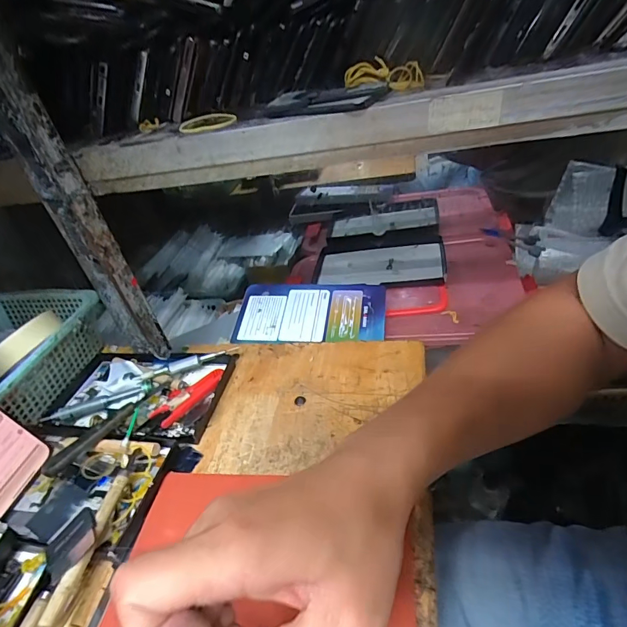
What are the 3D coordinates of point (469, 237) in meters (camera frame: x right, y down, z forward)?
(0.226, -0.110, 0.592)

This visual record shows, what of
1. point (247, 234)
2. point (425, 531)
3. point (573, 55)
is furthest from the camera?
point (247, 234)

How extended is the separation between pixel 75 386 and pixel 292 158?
0.35 meters

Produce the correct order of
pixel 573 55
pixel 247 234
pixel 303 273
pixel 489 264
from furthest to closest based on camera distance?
pixel 247 234 > pixel 303 273 > pixel 489 264 > pixel 573 55

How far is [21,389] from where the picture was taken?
40.0 centimetres

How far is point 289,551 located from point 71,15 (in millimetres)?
429

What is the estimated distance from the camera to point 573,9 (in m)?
0.29

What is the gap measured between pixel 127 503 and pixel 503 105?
411 millimetres

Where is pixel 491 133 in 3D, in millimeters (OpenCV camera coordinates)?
(129, -131, 297)

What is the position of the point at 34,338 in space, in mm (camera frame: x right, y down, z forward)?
(-285, 25, 419)

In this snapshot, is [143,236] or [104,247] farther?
[143,236]

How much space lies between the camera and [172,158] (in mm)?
346

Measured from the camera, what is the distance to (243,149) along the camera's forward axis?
0.33 m

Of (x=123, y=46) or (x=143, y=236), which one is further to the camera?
(x=143, y=236)

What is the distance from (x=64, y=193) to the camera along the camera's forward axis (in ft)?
1.15

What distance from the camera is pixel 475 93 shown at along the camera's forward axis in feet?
0.92

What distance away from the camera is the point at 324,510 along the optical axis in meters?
0.18

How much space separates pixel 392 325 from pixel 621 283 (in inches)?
10.18

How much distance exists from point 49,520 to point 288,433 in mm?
204

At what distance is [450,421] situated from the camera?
240 millimetres

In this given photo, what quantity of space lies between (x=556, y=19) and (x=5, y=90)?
0.41 metres

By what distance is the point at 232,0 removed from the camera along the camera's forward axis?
1.040 feet
